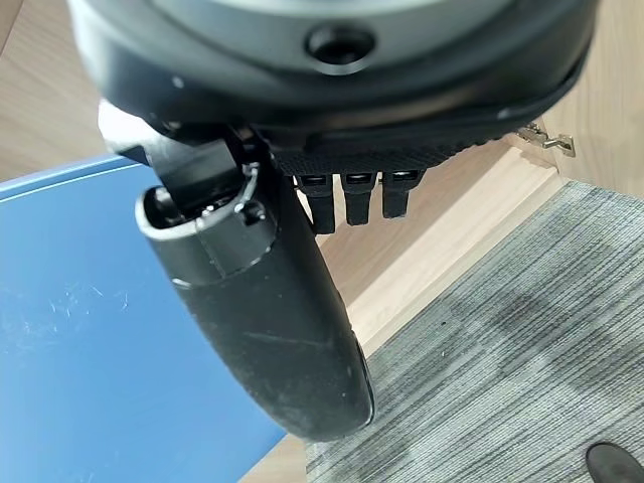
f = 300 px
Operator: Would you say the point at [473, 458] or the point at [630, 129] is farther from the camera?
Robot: The point at [473, 458].
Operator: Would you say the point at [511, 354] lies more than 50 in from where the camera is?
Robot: No.
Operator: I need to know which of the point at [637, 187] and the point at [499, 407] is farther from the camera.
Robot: The point at [499, 407].
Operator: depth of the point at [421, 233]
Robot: 25.8 in.
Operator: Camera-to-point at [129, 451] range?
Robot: 6.8 in.
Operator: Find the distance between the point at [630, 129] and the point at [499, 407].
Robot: 18.3 in.
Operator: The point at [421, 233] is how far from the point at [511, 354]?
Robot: 11.0 in.
